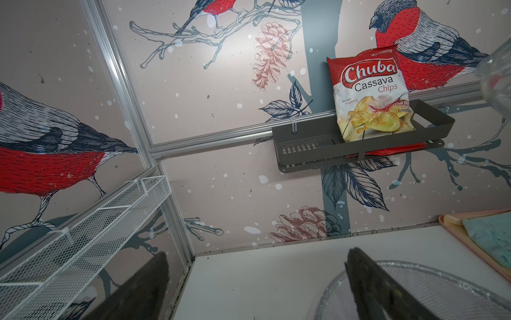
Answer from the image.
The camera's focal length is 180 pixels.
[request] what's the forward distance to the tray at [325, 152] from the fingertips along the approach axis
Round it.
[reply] ~0.32m.
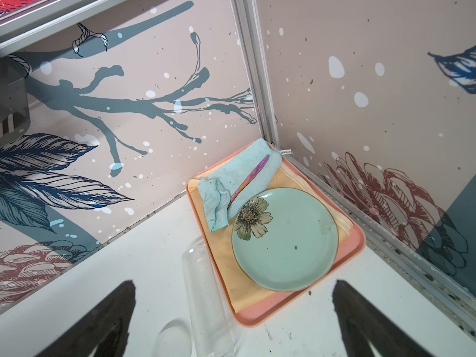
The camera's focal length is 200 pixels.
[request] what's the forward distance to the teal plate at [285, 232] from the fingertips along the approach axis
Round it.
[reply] ~0.25m.
